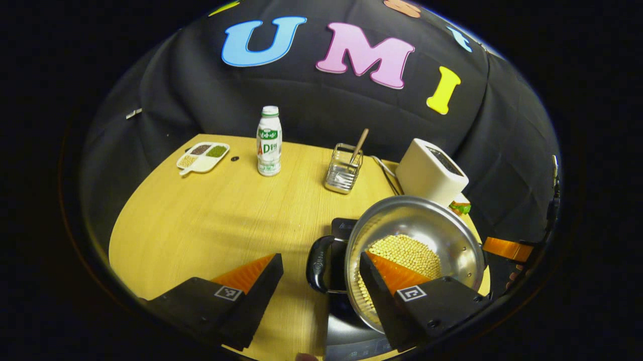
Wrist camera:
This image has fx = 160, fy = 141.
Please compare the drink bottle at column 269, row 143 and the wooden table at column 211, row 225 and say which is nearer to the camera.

The wooden table.

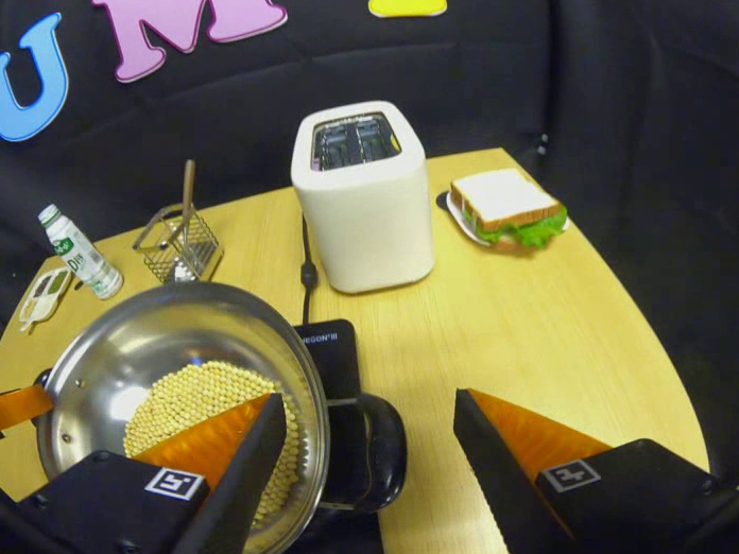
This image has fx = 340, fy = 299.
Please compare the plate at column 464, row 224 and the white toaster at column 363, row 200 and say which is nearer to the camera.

The white toaster.

